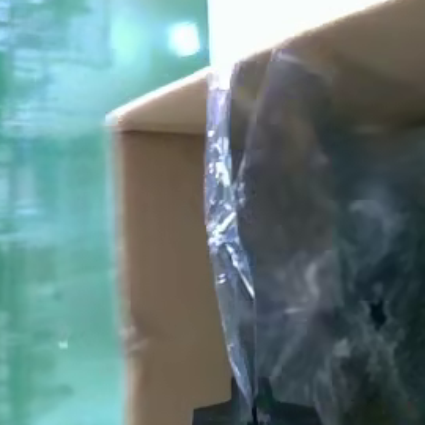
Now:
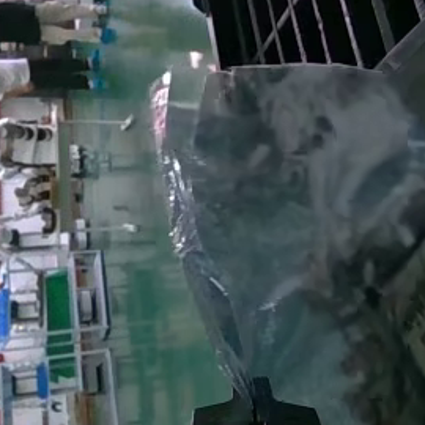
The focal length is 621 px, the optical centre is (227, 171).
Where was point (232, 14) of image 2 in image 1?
out of view
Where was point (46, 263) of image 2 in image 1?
out of view
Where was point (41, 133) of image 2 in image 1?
out of view
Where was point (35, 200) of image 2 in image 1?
out of view
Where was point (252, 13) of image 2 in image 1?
out of view
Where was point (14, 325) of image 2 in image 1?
out of view
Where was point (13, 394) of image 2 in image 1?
out of view
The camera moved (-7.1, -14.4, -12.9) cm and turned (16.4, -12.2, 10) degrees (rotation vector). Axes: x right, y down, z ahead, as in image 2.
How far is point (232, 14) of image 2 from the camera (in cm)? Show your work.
Match in image 1: out of view, so can't triangulate
Estimated depth ≈ 69.1 cm
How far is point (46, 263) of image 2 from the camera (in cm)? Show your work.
Match in image 1: out of view, so can't triangulate
Estimated depth ≈ 738.8 cm
